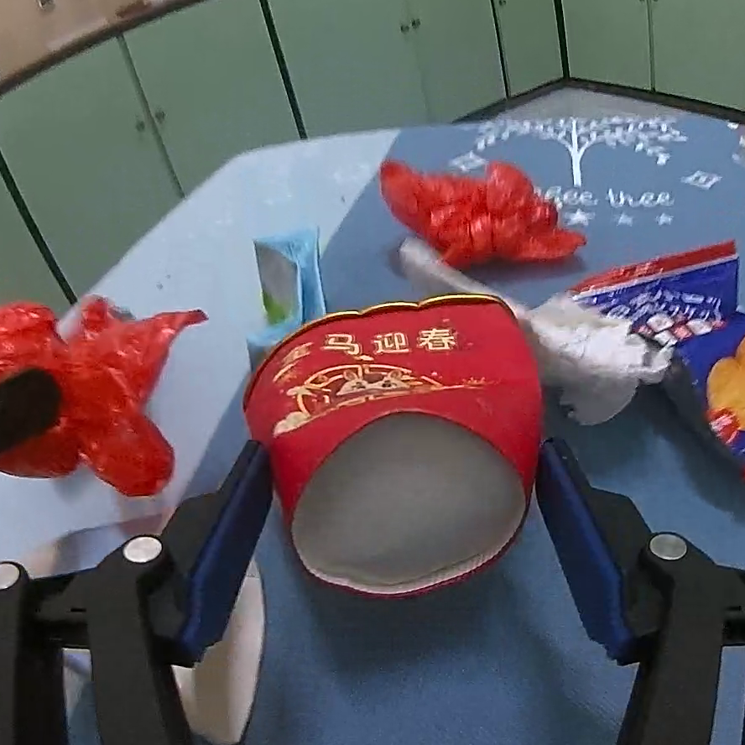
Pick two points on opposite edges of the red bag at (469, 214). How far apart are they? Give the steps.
Real size ≈ 9.8 cm
Edge pixels: (393, 214), (558, 216)
Apparent size = √((558 − 393)² + (216 − 214)²) = 165 px
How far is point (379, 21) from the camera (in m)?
1.53
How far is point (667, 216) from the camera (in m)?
0.30
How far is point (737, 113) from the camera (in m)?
1.62
